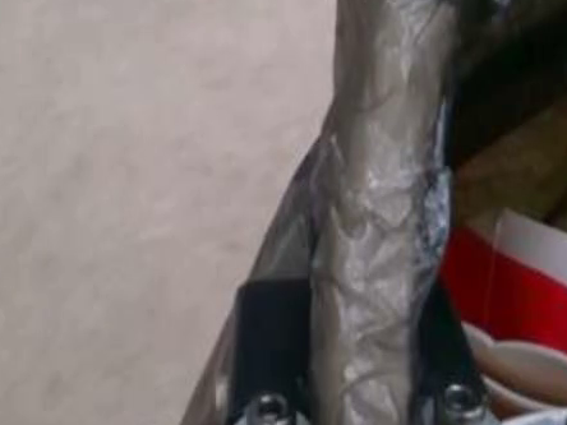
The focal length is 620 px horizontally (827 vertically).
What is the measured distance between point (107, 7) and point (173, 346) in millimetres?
364

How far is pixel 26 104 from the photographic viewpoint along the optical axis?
614mm

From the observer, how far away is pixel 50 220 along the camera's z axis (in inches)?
21.25

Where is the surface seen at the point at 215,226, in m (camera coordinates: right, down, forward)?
(-0.061, 0.010, 0.557)

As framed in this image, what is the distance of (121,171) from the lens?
0.580m

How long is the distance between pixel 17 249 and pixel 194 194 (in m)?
0.157

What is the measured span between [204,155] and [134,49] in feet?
0.485

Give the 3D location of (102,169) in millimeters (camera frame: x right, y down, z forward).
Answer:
(-168, -30, 579)

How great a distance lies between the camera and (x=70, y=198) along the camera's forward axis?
555 mm

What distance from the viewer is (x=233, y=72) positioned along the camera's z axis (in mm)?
680

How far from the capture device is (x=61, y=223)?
1.769 ft

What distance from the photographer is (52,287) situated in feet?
1.646

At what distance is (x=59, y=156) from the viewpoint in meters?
0.583

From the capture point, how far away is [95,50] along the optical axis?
67.4cm

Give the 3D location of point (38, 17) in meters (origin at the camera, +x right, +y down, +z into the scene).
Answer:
(-0.271, -0.163, 0.692)
